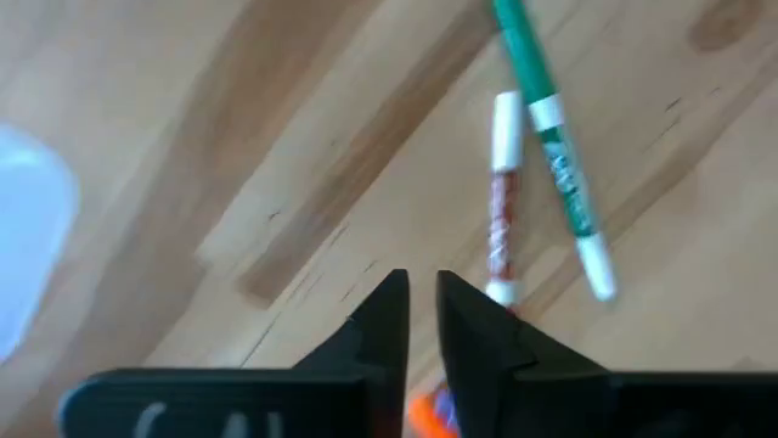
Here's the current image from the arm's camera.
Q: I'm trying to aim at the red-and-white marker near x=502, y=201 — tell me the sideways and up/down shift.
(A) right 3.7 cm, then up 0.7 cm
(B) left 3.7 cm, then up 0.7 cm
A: A
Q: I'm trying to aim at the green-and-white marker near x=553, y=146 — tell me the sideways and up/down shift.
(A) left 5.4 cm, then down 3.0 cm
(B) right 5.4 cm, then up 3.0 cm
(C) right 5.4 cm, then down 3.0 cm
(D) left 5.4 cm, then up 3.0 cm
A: B
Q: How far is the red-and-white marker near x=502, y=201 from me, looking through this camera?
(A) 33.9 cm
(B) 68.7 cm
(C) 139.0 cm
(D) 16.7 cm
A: D
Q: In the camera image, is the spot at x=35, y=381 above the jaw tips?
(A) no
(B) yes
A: A
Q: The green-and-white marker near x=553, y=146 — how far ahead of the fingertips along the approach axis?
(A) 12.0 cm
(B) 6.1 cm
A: B
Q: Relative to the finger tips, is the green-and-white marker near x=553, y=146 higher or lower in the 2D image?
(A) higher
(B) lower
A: A
